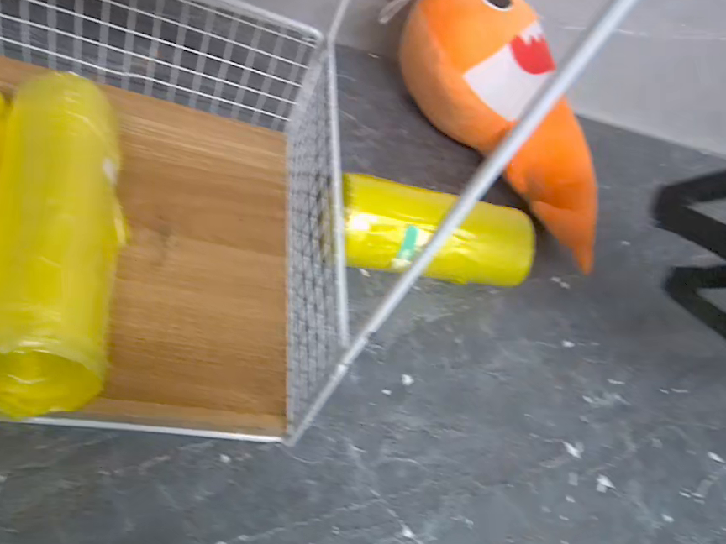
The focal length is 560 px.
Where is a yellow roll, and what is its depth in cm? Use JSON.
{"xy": [33, 326], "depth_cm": 18.8}
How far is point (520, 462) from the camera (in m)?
0.32
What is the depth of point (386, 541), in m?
0.26
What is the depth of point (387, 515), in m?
0.27
